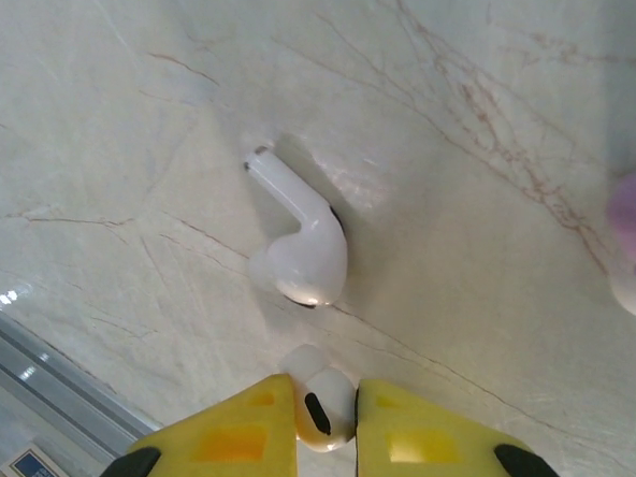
1. Pixel (171, 181) farther than the white earbud near (327, 403) by?
A. 1.0 centimeters
B. 8.8 centimeters
C. 4.3 centimeters
D. 2.1 centimeters
D
2. Tell me how far it is between pixel (534, 105) and the white earbud near (327, 403).
A. 4.4 centimeters
B. 3.1 centimeters
C. 2.1 centimeters
D. 6.4 centimeters
D
3. Which is further into the scene, pixel (168, 71) or pixel (623, 57)?
A. pixel (168, 71)
B. pixel (623, 57)
A
4. Does pixel (284, 272) sit beyond the 4 centimeters mark from the camera?
A. Yes
B. No
A
5. need distance pixel (358, 410) to pixel (171, 181)
A. 4.0 centimeters
B. 1.4 centimeters
C. 6.9 centimeters
D. 2.3 centimeters
C
6. In this picture, how far from the camera is pixel (534, 105)?
A. 12.3 centimeters
B. 6.3 centimeters
B
